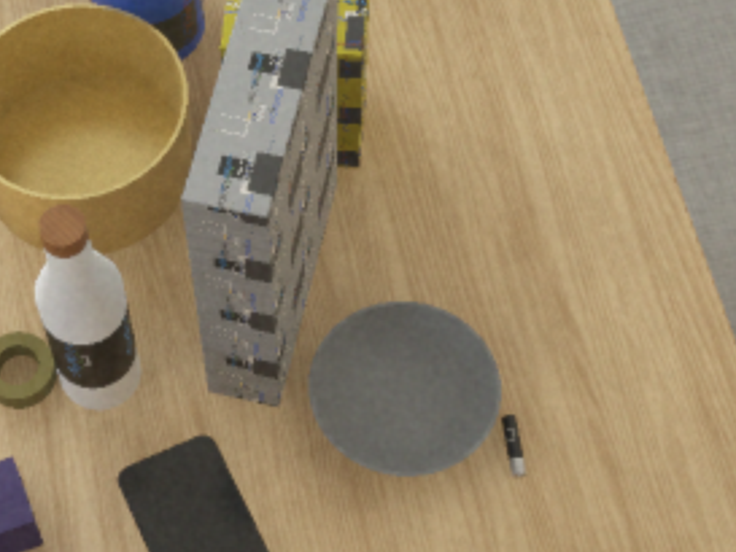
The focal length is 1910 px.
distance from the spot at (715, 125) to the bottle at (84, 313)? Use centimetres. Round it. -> 144 centimeters
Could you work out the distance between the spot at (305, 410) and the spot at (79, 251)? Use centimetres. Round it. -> 26 centimeters
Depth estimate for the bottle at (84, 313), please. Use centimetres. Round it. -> 125 centimeters
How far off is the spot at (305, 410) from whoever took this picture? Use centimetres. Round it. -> 138 centimeters
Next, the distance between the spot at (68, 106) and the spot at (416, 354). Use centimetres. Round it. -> 34 centimeters
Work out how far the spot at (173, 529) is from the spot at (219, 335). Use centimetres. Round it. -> 15 centimeters
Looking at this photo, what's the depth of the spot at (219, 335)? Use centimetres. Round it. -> 129 centimeters
